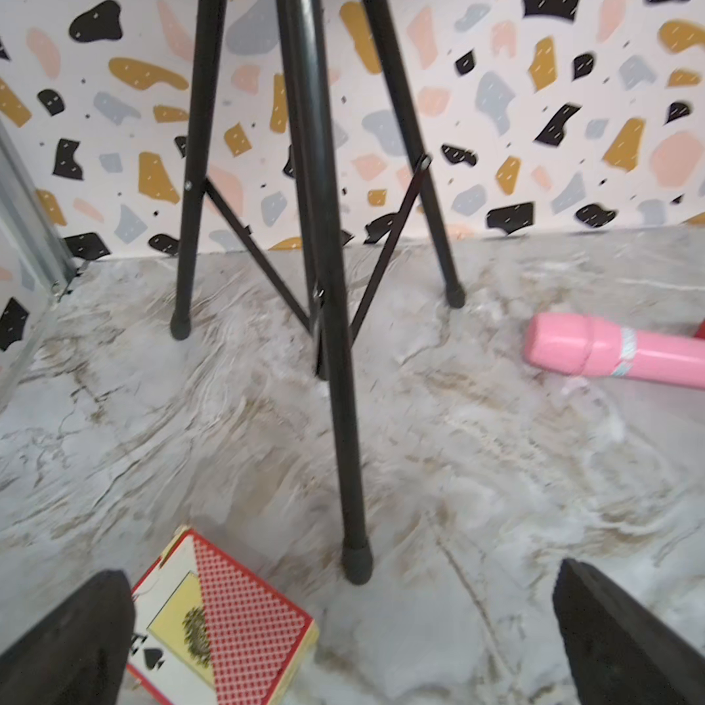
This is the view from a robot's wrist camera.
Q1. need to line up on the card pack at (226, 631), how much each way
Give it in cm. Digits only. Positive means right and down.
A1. (-5.9, 13.5)

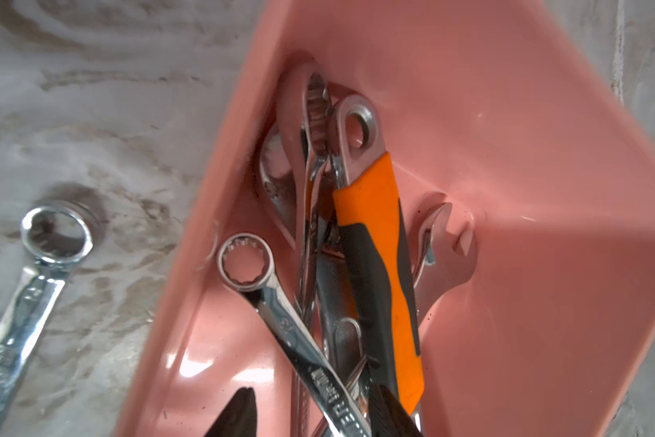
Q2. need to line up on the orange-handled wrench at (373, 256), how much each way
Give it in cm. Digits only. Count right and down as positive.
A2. (2.1, -4.3)

